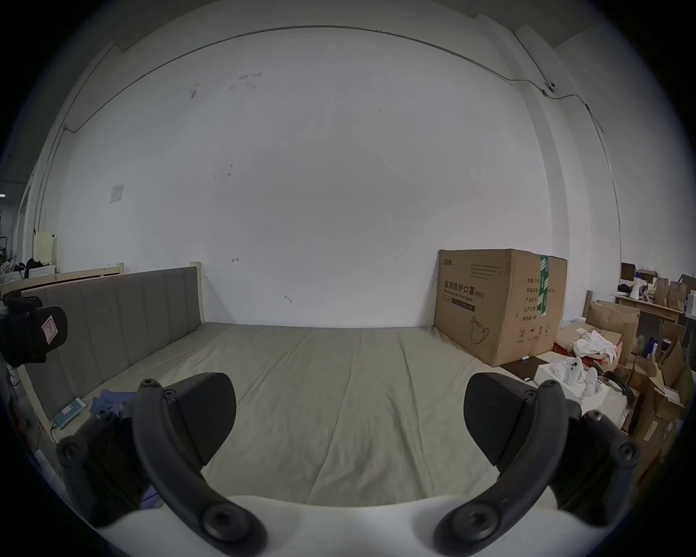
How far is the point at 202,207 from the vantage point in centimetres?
105.9

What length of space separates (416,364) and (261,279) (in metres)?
0.94

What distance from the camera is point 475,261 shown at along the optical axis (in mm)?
875

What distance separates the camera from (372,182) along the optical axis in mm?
1132

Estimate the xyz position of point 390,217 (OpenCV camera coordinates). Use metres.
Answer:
(0.250, -0.361, 1.167)

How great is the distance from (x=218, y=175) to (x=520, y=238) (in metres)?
2.25

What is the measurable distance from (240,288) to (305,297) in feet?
1.34

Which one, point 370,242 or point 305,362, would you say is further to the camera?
point 370,242

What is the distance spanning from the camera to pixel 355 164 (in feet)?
3.65

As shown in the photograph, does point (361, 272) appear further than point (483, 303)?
Yes

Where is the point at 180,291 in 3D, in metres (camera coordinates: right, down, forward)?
(-0.898, 0.065, 0.870)

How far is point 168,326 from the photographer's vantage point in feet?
2.44

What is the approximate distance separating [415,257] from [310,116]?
3.731ft

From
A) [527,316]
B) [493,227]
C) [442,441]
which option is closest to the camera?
[442,441]

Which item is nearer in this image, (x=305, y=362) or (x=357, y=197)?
(x=305, y=362)

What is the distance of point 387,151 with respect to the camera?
3.656 feet

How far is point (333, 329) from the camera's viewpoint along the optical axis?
1.17 metres

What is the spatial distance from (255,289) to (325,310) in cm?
43.7

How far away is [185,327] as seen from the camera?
0.89 meters

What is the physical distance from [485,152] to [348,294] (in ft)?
4.91

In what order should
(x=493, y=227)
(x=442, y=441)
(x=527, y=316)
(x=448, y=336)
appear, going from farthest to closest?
(x=493, y=227), (x=448, y=336), (x=527, y=316), (x=442, y=441)

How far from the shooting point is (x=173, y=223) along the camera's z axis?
104.6cm

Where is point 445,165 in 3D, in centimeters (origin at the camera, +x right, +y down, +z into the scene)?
(65.6, -75.7, 114.9)
